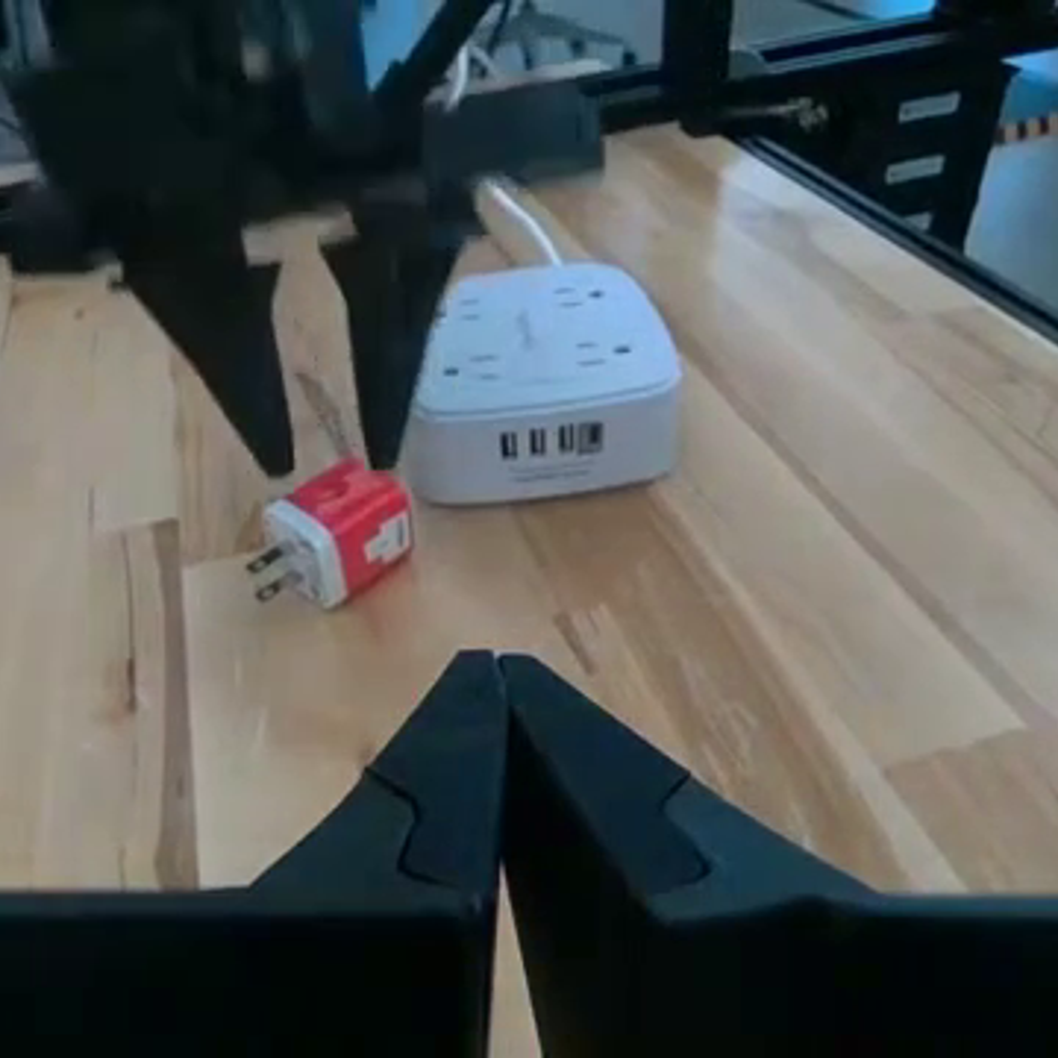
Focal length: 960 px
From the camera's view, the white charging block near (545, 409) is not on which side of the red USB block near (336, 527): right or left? left
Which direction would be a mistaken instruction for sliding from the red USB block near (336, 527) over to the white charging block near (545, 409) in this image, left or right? left
